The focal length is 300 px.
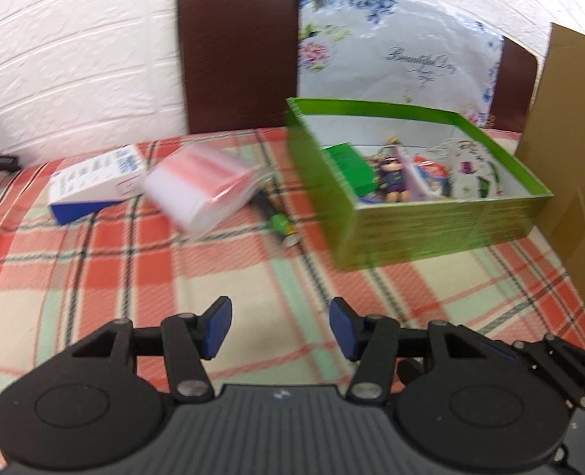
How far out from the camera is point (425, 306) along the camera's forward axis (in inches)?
8.21

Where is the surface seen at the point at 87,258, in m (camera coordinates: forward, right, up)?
(0.216, -0.181, -0.019)

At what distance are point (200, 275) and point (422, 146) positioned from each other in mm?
367

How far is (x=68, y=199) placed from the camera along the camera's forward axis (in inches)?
9.07

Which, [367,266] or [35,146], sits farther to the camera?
[35,146]

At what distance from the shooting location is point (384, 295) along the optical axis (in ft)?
0.71

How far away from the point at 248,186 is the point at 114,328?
0.655 ft

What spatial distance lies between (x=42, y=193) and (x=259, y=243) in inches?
11.79

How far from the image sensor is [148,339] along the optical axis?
84mm

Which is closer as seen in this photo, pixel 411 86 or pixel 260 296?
pixel 260 296

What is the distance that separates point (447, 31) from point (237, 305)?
559 mm

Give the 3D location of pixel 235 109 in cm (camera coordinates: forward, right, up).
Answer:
(40.4, -8.3, 19.0)

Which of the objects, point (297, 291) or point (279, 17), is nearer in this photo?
point (297, 291)

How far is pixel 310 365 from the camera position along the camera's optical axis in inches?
6.78

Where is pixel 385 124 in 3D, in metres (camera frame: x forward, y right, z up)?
(0.369, 0.129, 0.154)

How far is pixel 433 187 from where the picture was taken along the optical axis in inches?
11.77

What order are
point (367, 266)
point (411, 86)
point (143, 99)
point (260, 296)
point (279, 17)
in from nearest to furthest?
point (260, 296) < point (367, 266) < point (279, 17) < point (143, 99) < point (411, 86)

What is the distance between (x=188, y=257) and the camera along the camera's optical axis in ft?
0.75

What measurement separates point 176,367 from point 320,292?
156mm

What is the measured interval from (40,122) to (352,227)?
0.48 metres

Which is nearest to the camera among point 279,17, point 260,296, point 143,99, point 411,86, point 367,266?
point 260,296

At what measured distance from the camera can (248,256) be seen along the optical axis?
9.20 inches

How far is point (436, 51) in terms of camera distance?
16.04 inches
